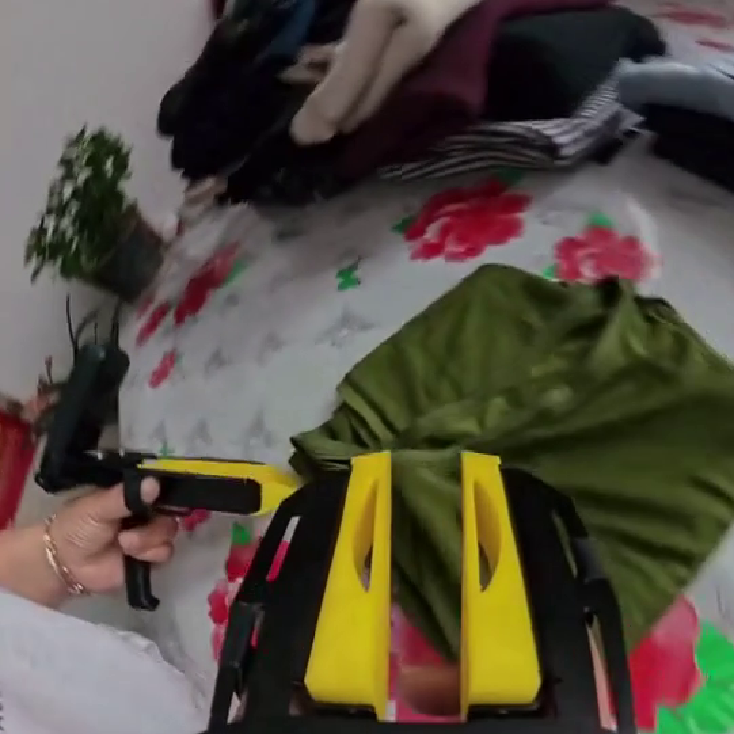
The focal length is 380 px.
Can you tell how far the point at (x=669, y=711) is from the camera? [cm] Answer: 9.9
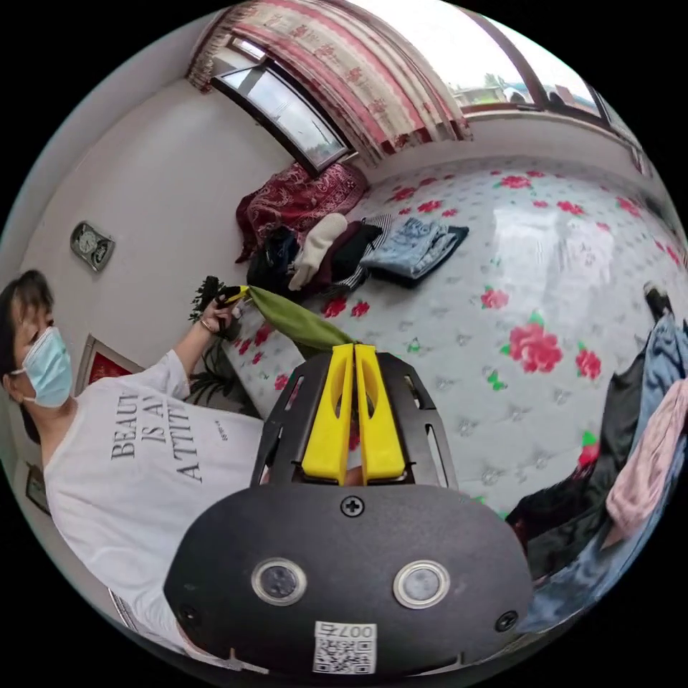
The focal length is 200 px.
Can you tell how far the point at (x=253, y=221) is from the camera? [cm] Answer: 122.2
